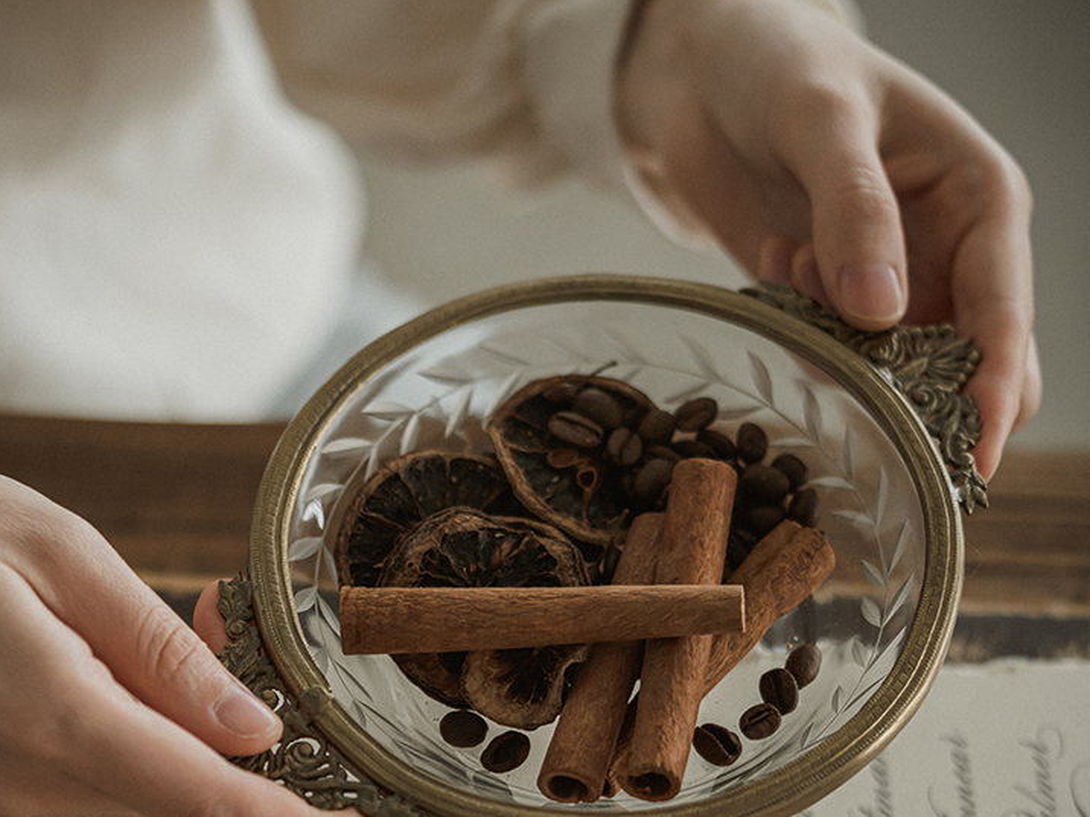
The cinnamon stick at (529, 616): more than 7 inches from the lens or not?
Yes.

How far away from the viewer does the ornate metal scrollwork at (299, 734) sit?
Around 13.1 inches.

Point (300, 712) closer than point (771, 396)?
Yes.

Camera-to-point (597, 702) range?
Around 14.0 inches.

In this picture, how far from the camera is point (624, 670)?
Around 14.3 inches.

how far away is point (597, 702) from the cinnamon stick at (529, 616)
Around 1.0 inches.

How far is the ornate metal scrollwork at (299, 734) from point (624, 670)?
Around 2.9 inches.

